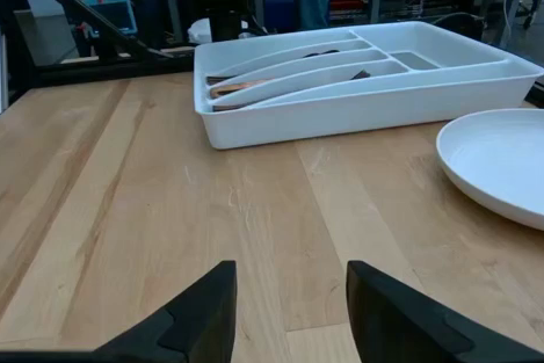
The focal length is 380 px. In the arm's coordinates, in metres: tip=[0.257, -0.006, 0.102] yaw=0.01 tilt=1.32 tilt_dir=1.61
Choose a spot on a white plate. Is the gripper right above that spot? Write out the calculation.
White plate: pixel (536, 160)
Spot straight below the gripper: below the picture
Gap right in the picture ≈ 0.234 m
Gap up in the picture ≈ 0.225 m
Picture right, in the arm's axes = (cos(yaw), sin(yaw)) = (cos(0.01), sin(0.01)) = (1.000, 0.010)
Picture up, in the arm's axes = (-sin(yaw), cos(yaw)) = (-0.010, 1.000)
Move = gap right · picture right + gap up · picture up = 0.234 · (1.000, 0.010) + 0.225 · (-0.010, 1.000) = (0.232, 0.227) m
New position = tip + move = (0.257, -0.006) + (0.232, 0.227) = (0.489, 0.221) m
Length of the move = √(0.232² + 0.227²) = 0.325 m
Lined up (within 0.02 m)? 0.325 ≥ 0.02, so no
